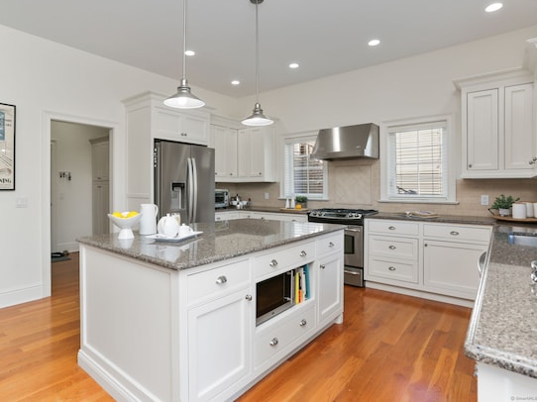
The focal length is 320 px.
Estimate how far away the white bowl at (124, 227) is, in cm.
214.5
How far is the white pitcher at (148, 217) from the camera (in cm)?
228.9
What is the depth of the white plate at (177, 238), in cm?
212.9
